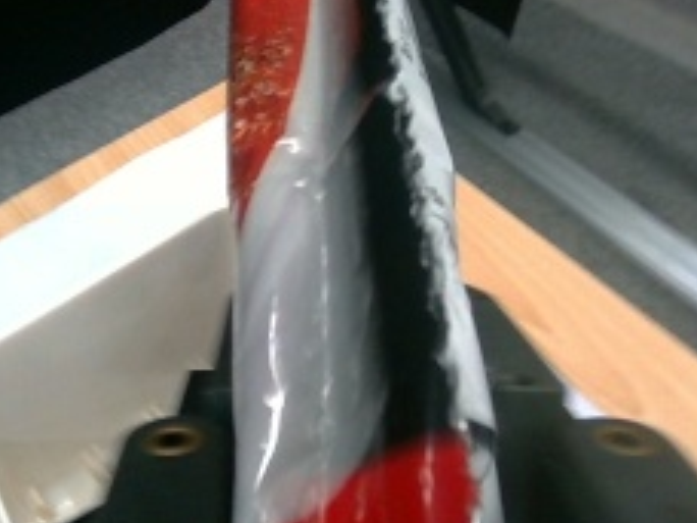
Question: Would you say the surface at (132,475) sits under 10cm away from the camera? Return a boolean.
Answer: True

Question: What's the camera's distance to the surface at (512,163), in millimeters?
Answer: 1249mm.

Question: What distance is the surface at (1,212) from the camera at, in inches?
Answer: 13.4in.

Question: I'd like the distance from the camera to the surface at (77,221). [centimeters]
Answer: 32.1cm.

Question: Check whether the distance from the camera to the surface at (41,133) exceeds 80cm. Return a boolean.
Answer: True

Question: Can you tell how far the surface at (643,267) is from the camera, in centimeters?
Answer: 111.4cm.

